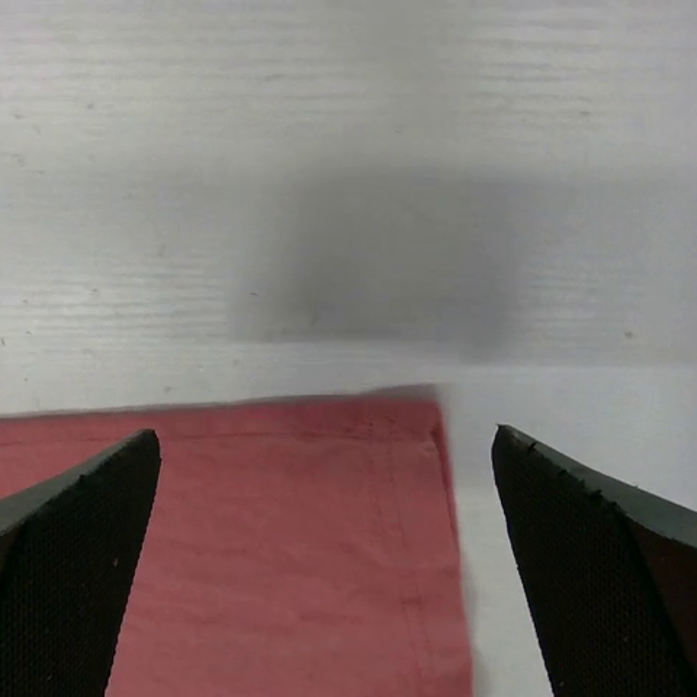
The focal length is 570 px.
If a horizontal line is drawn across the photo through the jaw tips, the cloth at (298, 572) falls below it.
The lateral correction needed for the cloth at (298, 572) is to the left.
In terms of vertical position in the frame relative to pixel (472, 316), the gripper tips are further down.
